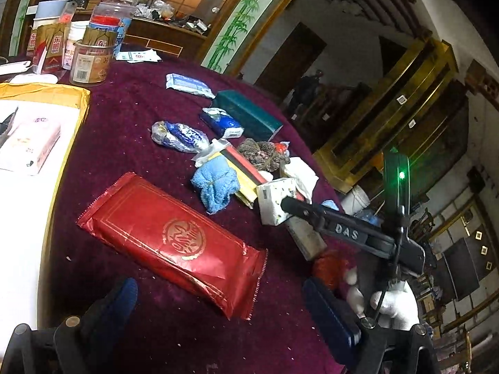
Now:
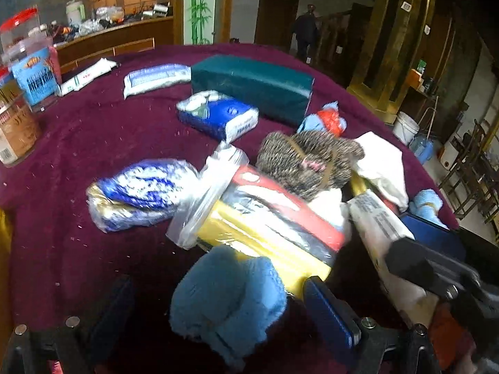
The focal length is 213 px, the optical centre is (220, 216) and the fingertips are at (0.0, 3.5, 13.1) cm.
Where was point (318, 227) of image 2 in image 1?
[258, 176]
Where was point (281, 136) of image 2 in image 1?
[252, 140]
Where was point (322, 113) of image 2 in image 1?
[277, 144]
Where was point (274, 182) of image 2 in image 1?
[243, 156]
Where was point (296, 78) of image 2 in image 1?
[271, 121]
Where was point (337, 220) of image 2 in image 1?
[268, 180]
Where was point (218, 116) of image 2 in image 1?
[223, 123]
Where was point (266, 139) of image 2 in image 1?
[245, 139]
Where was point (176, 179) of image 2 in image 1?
[202, 138]
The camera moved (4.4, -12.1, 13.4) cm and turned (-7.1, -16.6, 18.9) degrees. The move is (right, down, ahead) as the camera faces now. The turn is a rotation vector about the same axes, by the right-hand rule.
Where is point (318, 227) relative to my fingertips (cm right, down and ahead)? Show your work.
In image 1: (258, 176)
Lens distortion: small
With the camera's turn undone = (258, 176) rotated by (7.1, 16.6, -18.9) degrees = (306, 120)
Shift in y = 120 - 227 = -107 px
Pixels from centre = 120 - 216 = -96 px
Depth = (focal length * move down - pixels from centre * move ahead) / shift = (213 * (-12.1) - (-96) * 13.4) / (-107) = (-2577.3 - (-1286.4)) / (-107) = -1290.9 / (-107) = 12.1 cm
Right of the camera: about 6.0 cm
Down from the camera: about 0.7 cm
Offset = (right, down, depth) - fingertips = (6.0, 0.7, 12.1) - (0.0, 3.5, 13.1) = (6.0, -2.8, -1.0) cm
Would the fingertips close on that exact spot? no
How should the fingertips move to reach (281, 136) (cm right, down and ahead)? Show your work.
In image 1: (252, 140)
Lens distortion: too large to triangulate
Estimated depth: about 14.0 cm
Right of the camera: about 4.4 cm
Down from the camera: about -5.7 cm
Offset = (right, down, depth) - fingertips = (4.4, -5.7, 14.0) - (0.0, 3.5, 13.1) = (4.4, -9.2, 0.9) cm
Would the fingertips close on that exact spot? no
